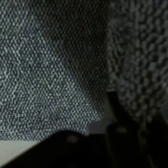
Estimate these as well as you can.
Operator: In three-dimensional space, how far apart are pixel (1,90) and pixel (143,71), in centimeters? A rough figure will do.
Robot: 21
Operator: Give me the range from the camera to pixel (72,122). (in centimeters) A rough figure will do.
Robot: 35
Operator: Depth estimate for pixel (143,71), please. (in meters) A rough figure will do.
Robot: 0.14
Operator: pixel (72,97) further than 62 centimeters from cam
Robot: No
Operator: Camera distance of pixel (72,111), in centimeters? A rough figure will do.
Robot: 35
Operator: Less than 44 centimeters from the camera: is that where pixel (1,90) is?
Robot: Yes
